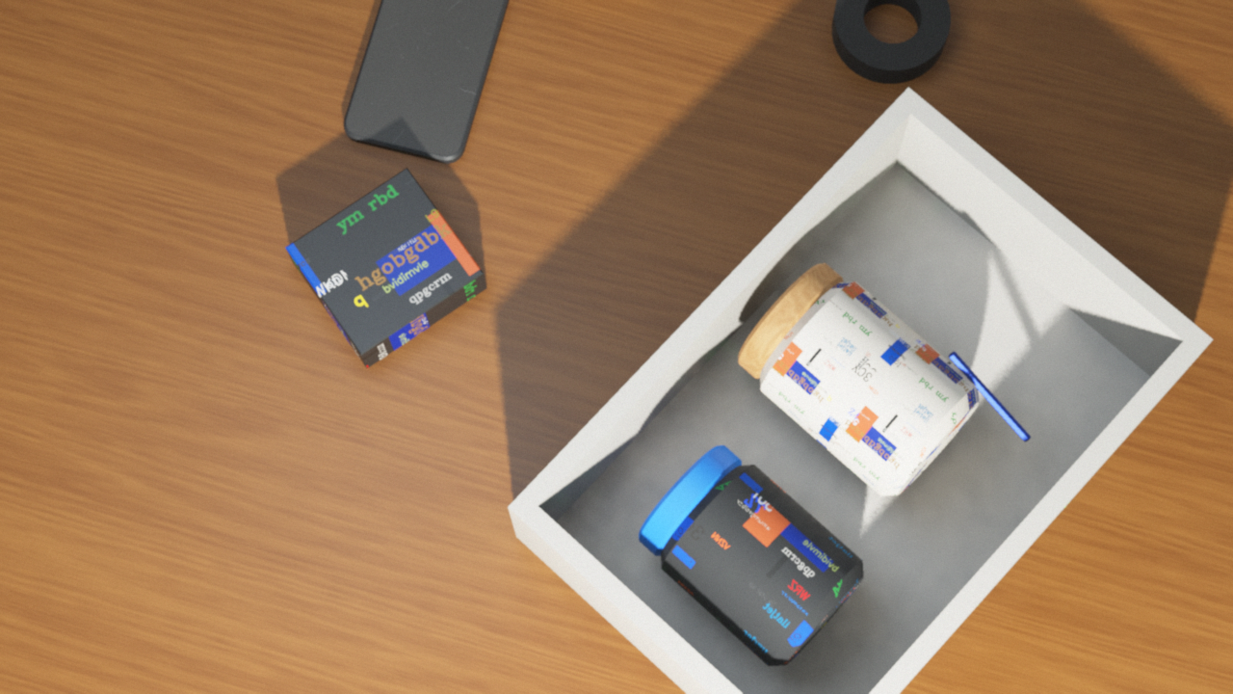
Estimate how far from the lens the spot at pixel (741, 535) is. I need it in cm. Round it.

110 cm

I'd like the distance from the camera to the box at (387, 267). I need it in cm. Round it.

118 cm

How far away from the viewer does the jar at (750, 555) sit? I need it in cm. Round it.

109 cm

What distance separates the spot at pixel (1196, 235) from the camera? I need it in cm. Round it.

121 cm

